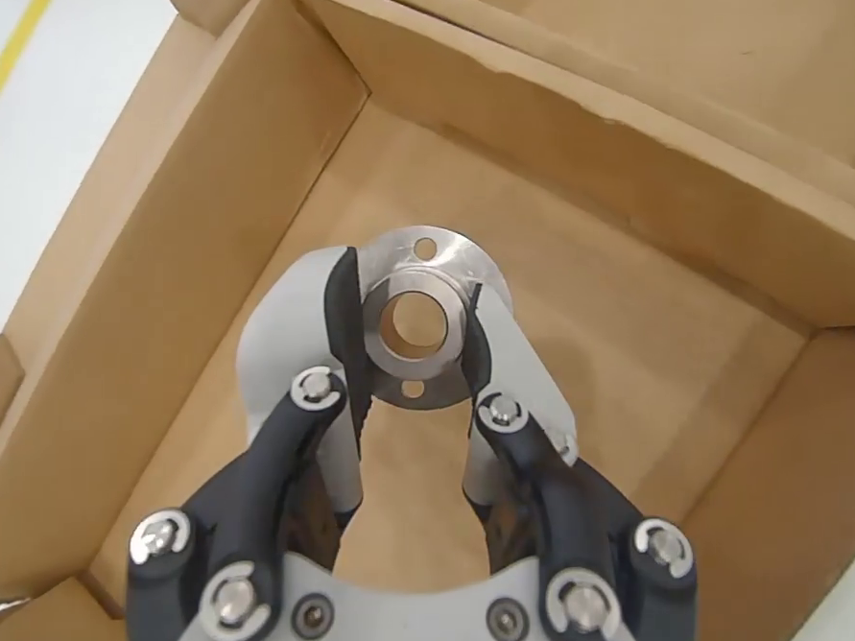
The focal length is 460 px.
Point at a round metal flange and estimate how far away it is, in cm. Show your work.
Location: (435, 261)
Edge pixels: (430, 226), (444, 407)
Apparent span = √((444 - 430)² + (407 - 226)²) = 182 px
Actual span ≈ 5.2 cm
Distance = focal length × actual span / apparent span = 460 × 5.2 / 182 = 13.1 cm
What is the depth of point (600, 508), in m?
0.07
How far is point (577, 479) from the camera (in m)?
0.07
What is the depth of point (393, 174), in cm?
20.6
